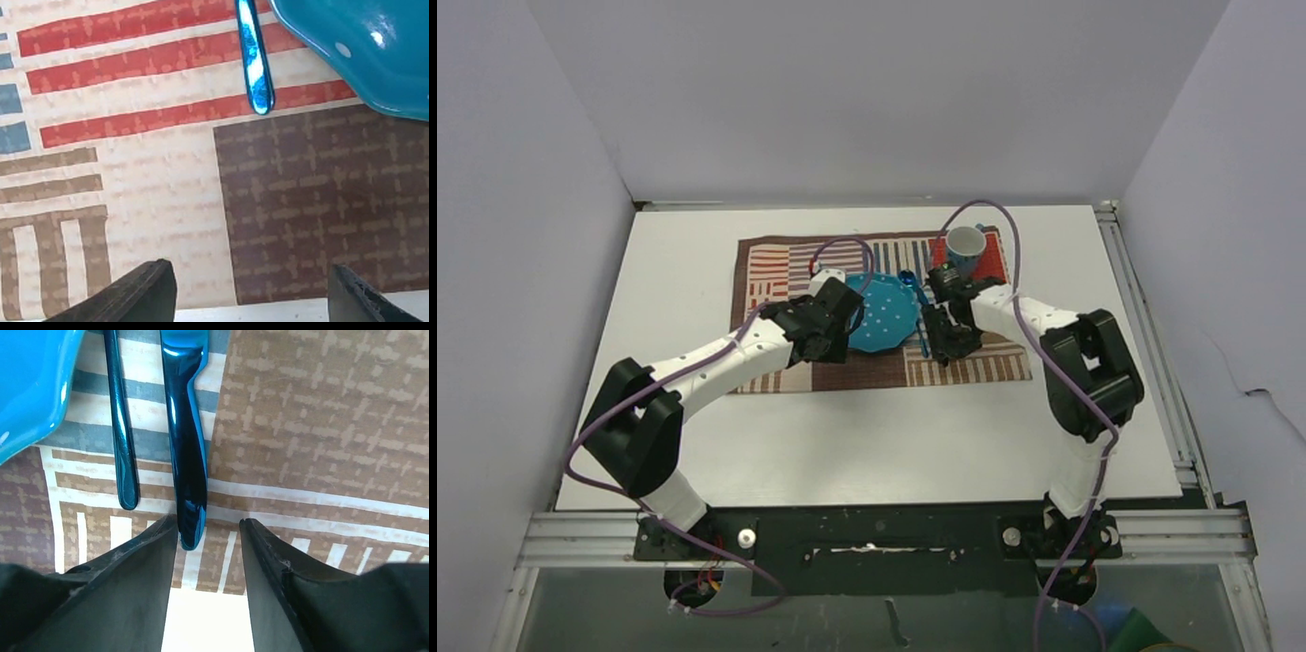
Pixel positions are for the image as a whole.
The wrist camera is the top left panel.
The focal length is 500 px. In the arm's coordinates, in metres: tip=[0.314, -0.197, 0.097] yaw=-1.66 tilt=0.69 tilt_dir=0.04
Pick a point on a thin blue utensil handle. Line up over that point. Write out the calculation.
Thin blue utensil handle: at (248, 21)
Spot straight below the gripper: (270, 215)
Gap right in the picture: about -0.010 m
Gap up in the picture: about 0.083 m
Picture right, in the arm's axes = (cos(yaw), sin(yaw)) = (cos(-1.66), sin(-1.66)) = (-0.089, -0.996)
Picture up, in the arm's axes = (-sin(yaw), cos(yaw)) = (0.996, -0.089)
Move = gap right * picture right + gap up * picture up = -0.010 * (-0.089, -0.996) + 0.083 * (0.996, -0.089) = (0.084, 0.003) m
Goal = tip + move = (0.314, -0.197) + (0.084, 0.003) = (0.398, -0.194) m
Length of the move = sqrt(0.084^2 + 0.003^2) = 0.084 m
Lined up to begin with (within 0.02 m)? 0.084 >= 0.02, so no
